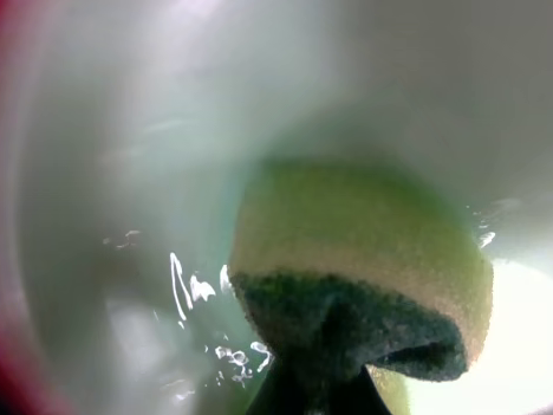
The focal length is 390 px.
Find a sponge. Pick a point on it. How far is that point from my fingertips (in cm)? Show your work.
Where the fingertips would meet: at (319, 349), depth ~ 9.5 cm
Sponge: at (363, 266), depth ~ 8.6 cm
Ahead = object depth - fingertip depth = 8.6 - 9.5 = -0.9 cm
Right of the fingertips ~ 1.0 cm
Down from the fingertips ~ -2.2 cm
Total distance = sqrt(ahead**2 + right**2 + down**2) = sqrt((-0.9)**2 + 1.0**2 + (-2.2)**2) = 2.6 cm
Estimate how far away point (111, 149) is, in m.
0.072
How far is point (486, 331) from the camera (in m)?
0.105
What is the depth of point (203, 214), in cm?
8.4
